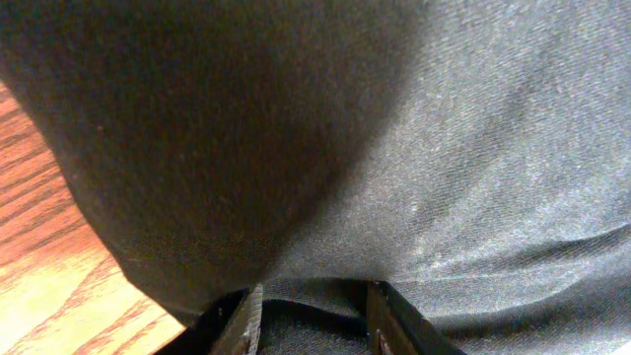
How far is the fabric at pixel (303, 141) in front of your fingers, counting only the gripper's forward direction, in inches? Close to 0.4 inches.
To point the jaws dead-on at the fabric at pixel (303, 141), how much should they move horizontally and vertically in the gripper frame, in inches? You'd move 0.1 inches left and 1.7 inches up.
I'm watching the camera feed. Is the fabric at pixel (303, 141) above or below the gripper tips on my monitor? In the photo, the fabric at pixel (303, 141) is above the gripper tips.
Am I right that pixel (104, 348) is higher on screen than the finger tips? No.
